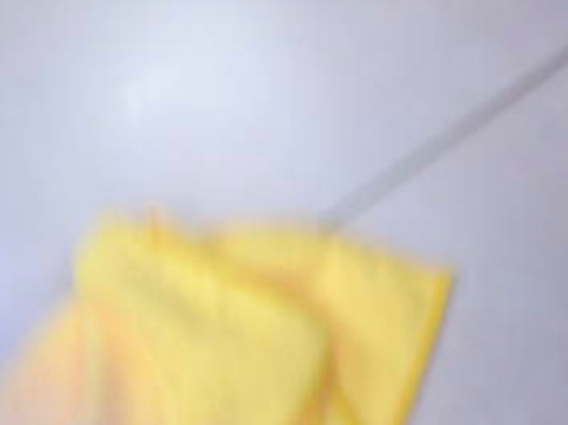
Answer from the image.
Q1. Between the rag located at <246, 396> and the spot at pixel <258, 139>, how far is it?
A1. Approximately 12.3 centimeters

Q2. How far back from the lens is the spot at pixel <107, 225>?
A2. Approximately 33.8 centimeters

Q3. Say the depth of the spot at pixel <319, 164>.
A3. Approximately 34.4 centimeters

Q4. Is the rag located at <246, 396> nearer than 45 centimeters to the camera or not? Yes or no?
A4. Yes

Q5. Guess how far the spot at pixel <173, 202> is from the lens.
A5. Approximately 34.1 centimeters

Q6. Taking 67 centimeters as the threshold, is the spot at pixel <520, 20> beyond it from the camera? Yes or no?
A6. No

